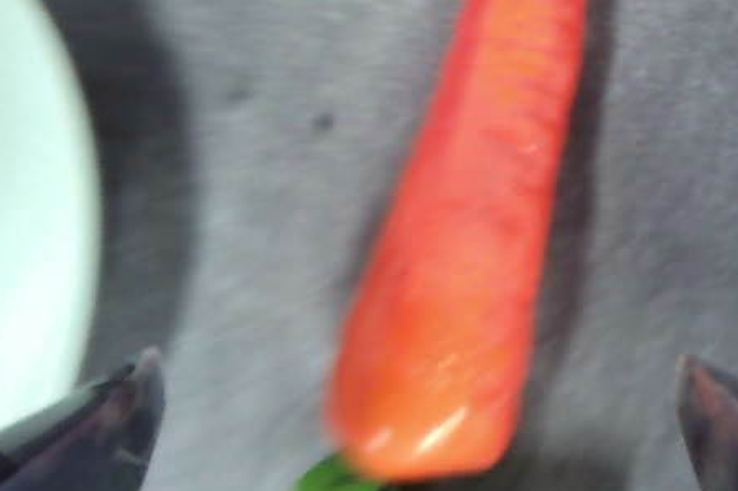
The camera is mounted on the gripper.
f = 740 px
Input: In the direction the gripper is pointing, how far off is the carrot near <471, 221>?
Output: about 20 millimetres
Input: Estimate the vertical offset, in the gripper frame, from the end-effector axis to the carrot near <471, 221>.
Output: up by 22 millimetres
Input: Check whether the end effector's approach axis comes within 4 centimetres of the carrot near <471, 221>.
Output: yes
